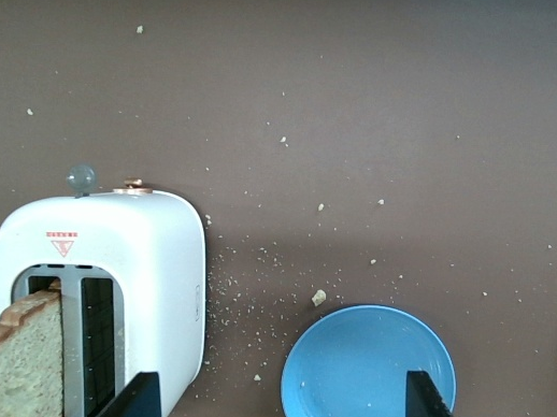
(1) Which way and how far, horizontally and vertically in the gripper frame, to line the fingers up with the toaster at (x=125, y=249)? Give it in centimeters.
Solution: left by 13.2 cm, then up by 2.8 cm
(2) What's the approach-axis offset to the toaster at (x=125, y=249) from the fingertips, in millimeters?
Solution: around 155 mm
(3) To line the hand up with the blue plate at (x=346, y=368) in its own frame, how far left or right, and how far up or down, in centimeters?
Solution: right by 5.1 cm, then down by 13.5 cm
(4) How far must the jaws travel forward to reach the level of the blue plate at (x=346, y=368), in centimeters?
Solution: around 31.0 cm
